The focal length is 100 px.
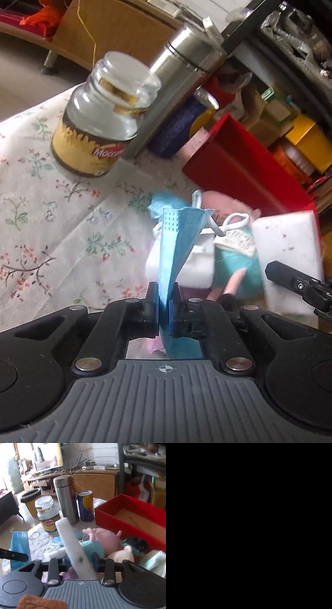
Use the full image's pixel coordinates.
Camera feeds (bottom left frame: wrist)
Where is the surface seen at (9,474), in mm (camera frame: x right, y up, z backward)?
(-2556, 1881, -2242)

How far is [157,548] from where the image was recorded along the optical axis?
0.584 feet

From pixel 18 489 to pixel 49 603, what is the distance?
3897 millimetres

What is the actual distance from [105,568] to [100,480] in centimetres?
72.1

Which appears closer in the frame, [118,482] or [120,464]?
[120,464]

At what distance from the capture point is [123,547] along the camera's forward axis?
19.3 cm

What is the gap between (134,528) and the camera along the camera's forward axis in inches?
8.59

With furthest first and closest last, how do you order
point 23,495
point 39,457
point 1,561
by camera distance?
point 39,457, point 23,495, point 1,561

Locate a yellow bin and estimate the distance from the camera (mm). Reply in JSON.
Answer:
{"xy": [32, 500], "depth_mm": 877}

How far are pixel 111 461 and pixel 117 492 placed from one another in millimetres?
415

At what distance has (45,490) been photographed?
1.242 meters

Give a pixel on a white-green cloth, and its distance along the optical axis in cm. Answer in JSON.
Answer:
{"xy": [156, 560], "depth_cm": 13.6}

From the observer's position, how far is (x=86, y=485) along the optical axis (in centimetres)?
78.3

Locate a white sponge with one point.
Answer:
[70,540]

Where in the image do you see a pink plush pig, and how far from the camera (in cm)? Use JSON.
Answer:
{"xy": [104, 540], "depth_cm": 20.1}

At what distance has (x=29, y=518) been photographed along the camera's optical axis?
106.1 centimetres

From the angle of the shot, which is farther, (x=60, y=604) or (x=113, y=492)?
(x=113, y=492)

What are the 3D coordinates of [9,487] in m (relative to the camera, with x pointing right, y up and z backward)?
(-2.616, 1.441, -2.474)

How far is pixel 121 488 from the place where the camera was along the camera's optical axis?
1.942 feet

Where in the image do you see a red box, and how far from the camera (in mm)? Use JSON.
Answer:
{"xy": [106, 514], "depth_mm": 281}

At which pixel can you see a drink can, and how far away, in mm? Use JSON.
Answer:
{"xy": [86, 505], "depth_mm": 321}

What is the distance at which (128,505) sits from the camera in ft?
1.255

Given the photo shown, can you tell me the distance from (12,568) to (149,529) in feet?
1.403
